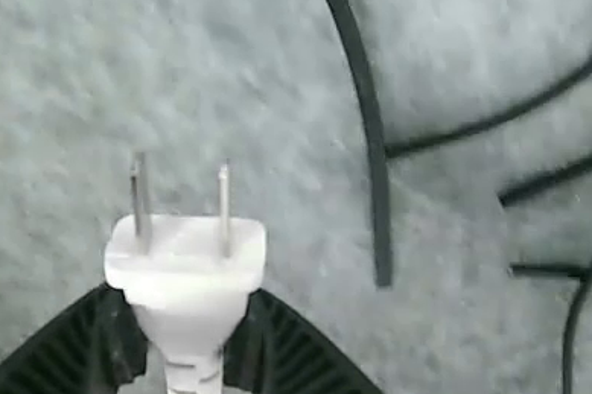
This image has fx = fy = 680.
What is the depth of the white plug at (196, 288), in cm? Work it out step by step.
Physical size ≈ 2.4 cm
Edge pixels: (105, 259), (246, 305)
Size in pixels = sqrt((246 - 105)^2 + (305 - 259)^2) = 148 px
Distance = focal length * physical size / size in pixels = 680 * 2.4 / 148 = 11.0 cm
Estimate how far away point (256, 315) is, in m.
0.11
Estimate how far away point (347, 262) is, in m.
0.23
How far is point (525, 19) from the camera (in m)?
0.19
